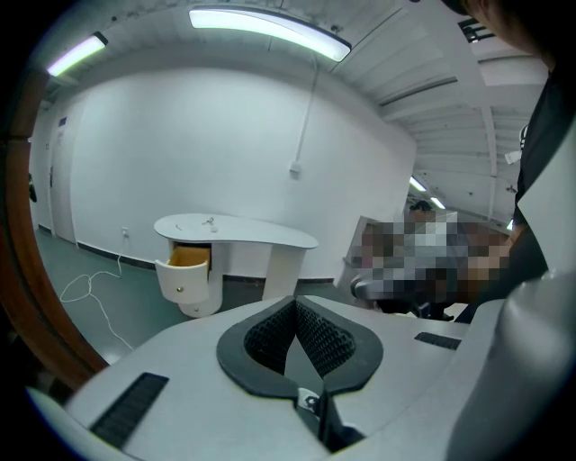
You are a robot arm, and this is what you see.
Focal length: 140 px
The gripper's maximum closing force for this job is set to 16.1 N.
Q1. How far away does the table near (x=261, y=236) sit from the point where this was shot? Roughly is fine. Answer in a sentence.
A1. From the viewpoint of this photo, the table near (x=261, y=236) is 93 cm away.

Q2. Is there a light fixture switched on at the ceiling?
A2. Yes, it is on.

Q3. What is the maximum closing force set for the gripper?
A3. 16.1 N

Q4. In this photo, does pixel (x=284, y=207) lie less than 200 cm from the point the shot was taken from?
A4. Yes

Q5. Could you check if pixel (x=330, y=218) is closer to the camera than 300 cm?
A5. Yes

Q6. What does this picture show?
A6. A wide-angle view from a gripper shows a room with white walls, a white curved-top desk with an open drawer, a white cable on the floor, and a partly pixelated area on the right.

Q7. For pixel (x=211, y=289) and pixel (x=233, y=169), which is farther from the camera? Answer in a sentence.
A7. Comparing pixel (x=233, y=169) and pixel (x=211, y=289), the more distant object is pixel (x=233, y=169).

